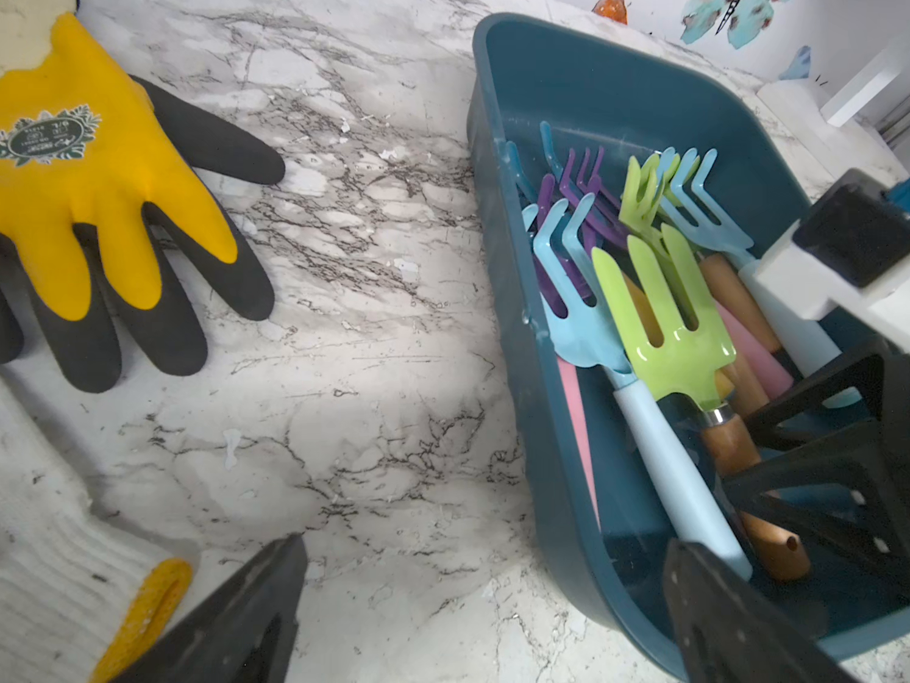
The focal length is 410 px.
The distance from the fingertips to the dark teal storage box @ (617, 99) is 13.7 inches.
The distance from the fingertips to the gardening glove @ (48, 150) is 9.6 inches.
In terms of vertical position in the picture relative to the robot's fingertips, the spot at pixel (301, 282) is further up.
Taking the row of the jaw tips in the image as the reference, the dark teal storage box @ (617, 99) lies above it.
